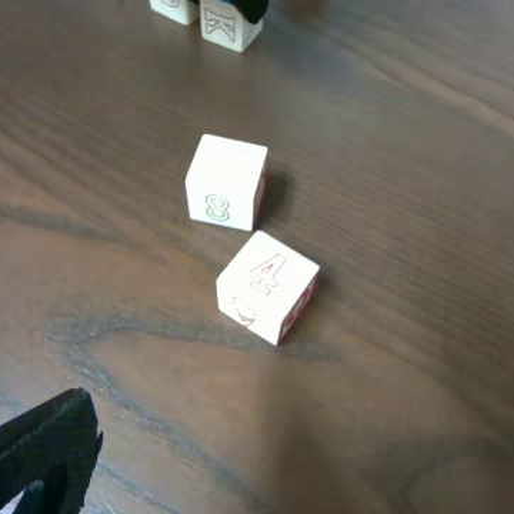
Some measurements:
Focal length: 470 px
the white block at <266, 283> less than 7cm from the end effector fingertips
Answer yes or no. no
